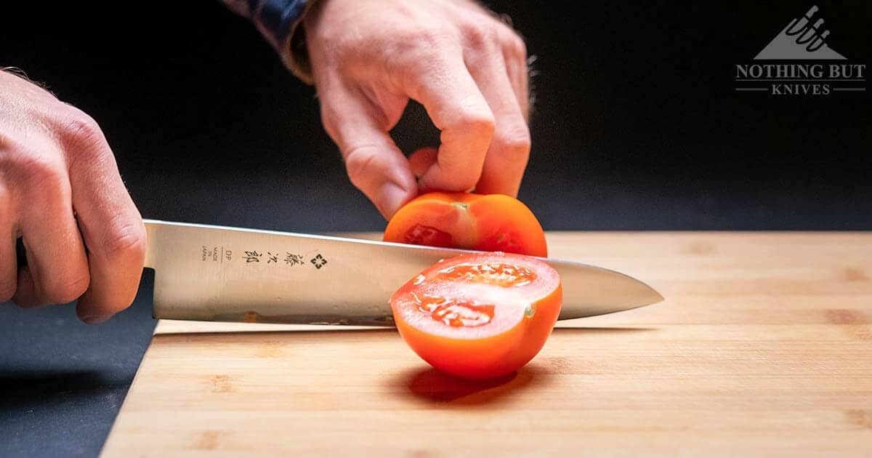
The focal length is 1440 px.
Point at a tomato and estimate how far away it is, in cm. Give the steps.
Location: (479, 313)
Edge pixels: (397, 326), (562, 299)
Apparent span = √((562 - 397)² + (326 - 299)²) = 167 px
Real span ≈ 6.5 cm
Distance = focal length × real span / apparent span = 1440 × 6.5 / 167 = 56.0 cm
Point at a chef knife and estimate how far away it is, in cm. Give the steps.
Location: (323, 275)
Edge pixels: (148, 265), (661, 296)
Apparent span = √((661 - 148)² + (296 - 265)²) = 514 px
Real span ≈ 22.6 cm
Distance = focal length × real span / apparent span = 1440 × 22.6 / 514 = 63.3 cm
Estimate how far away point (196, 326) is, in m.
0.641
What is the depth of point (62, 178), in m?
0.552
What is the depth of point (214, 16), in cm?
84.9
